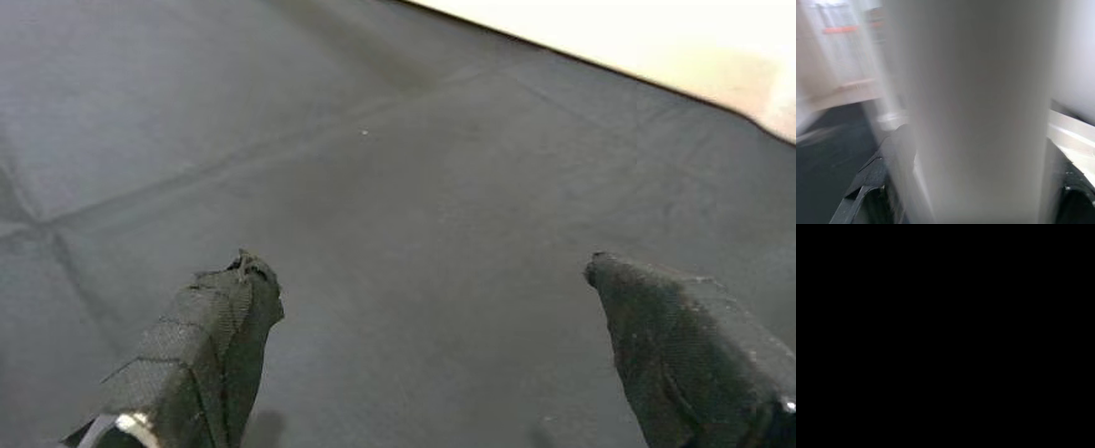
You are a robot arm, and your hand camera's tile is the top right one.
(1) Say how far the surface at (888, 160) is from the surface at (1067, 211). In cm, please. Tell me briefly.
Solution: Estimated: 6.7 cm.
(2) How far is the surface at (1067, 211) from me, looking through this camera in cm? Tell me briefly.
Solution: Depth: 6.6 cm.
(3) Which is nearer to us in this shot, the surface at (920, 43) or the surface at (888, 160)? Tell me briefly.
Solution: Should be the surface at (920, 43).
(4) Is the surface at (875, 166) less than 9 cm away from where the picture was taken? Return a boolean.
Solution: True
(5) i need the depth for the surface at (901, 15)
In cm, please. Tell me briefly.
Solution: Approximately 4.6 cm.
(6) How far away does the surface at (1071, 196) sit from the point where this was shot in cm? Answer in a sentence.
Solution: Its depth is about 6.3 cm.
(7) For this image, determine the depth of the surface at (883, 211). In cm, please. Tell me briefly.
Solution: 6.4 cm from the camera.
